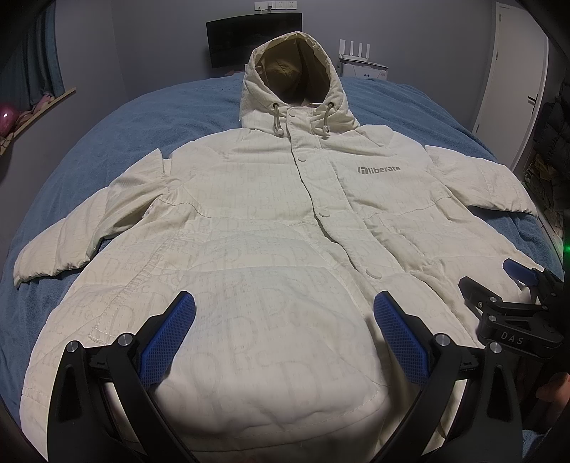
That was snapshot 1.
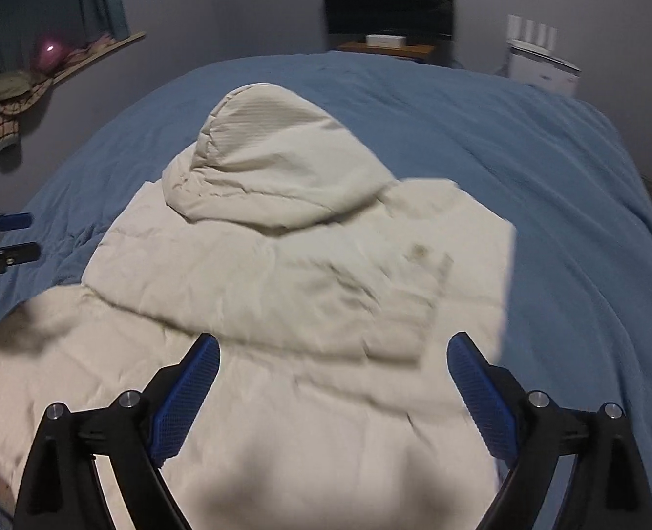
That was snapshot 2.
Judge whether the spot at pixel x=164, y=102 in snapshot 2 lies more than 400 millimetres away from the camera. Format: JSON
{"answer": true}

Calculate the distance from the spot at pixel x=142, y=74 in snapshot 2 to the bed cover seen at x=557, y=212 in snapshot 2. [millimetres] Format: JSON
{"answer_mm": 2197}

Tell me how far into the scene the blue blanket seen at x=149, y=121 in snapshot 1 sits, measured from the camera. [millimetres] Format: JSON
{"answer_mm": 556}

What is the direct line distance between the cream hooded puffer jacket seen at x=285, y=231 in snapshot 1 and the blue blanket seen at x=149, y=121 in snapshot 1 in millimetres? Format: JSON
{"answer_mm": 662}

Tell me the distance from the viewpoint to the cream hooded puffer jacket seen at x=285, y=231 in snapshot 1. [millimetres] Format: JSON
{"answer_mm": 258}

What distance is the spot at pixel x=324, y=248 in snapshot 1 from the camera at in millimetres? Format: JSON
{"answer_mm": 208}

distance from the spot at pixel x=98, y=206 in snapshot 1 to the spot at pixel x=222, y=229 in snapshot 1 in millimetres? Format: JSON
{"answer_mm": 296}

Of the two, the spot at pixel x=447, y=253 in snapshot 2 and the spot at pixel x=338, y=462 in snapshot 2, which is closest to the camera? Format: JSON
{"answer": "spot at pixel x=338, y=462 in snapshot 2"}

